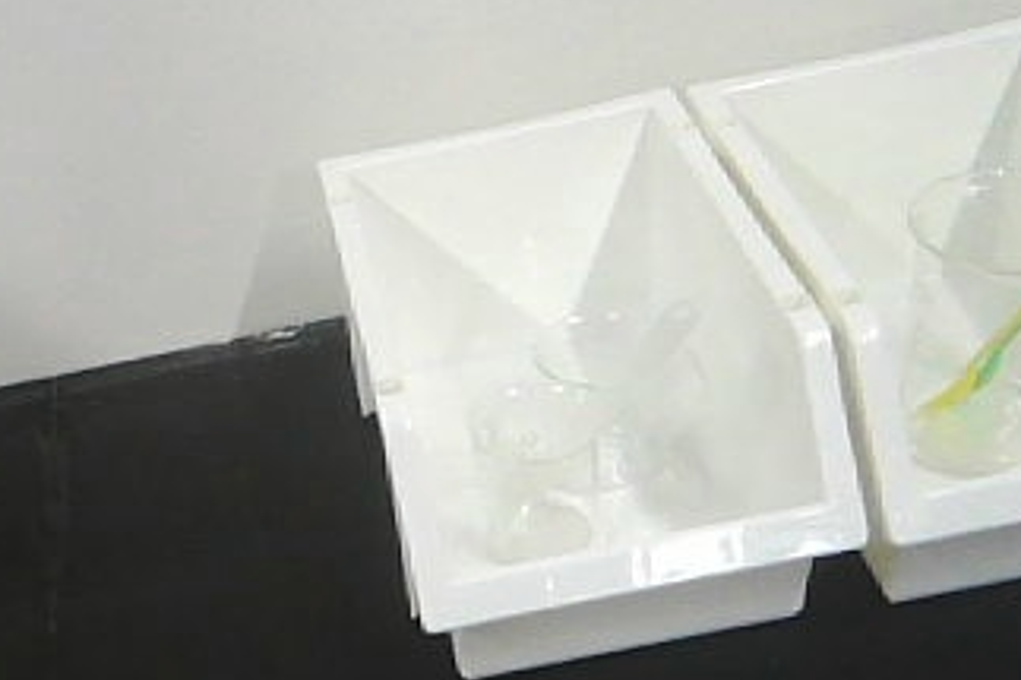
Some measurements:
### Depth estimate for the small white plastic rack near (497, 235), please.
Approximately 68 cm.

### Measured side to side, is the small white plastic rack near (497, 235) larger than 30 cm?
No.

